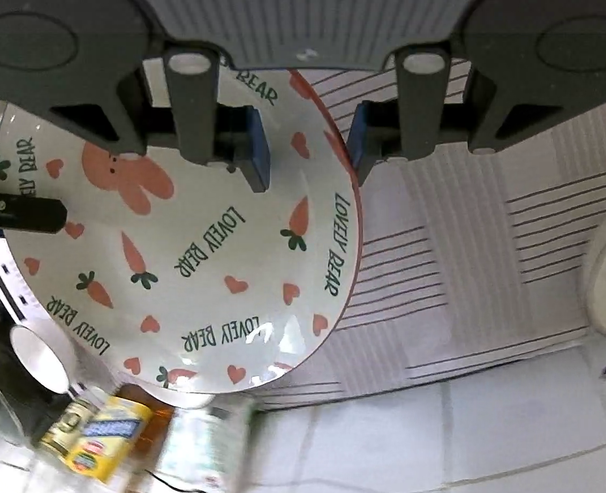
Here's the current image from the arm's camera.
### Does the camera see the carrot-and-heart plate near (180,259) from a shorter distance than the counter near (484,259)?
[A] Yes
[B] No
A

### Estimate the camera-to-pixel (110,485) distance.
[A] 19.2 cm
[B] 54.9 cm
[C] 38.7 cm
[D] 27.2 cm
C

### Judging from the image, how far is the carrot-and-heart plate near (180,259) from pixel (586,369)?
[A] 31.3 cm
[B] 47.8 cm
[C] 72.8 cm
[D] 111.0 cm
A

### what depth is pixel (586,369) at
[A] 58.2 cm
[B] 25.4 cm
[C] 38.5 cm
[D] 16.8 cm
B

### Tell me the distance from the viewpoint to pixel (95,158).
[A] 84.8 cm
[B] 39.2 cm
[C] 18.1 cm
C

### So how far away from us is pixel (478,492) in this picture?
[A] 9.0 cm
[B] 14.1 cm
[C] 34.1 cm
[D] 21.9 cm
D

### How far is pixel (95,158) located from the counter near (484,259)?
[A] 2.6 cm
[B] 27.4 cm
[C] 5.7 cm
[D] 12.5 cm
B

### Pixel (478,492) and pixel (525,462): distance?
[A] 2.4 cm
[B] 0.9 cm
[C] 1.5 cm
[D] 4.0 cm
D

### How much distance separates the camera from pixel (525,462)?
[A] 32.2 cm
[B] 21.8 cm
B

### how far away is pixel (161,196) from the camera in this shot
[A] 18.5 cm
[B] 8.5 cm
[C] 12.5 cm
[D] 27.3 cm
A

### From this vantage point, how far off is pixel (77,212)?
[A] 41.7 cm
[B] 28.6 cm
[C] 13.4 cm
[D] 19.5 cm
D

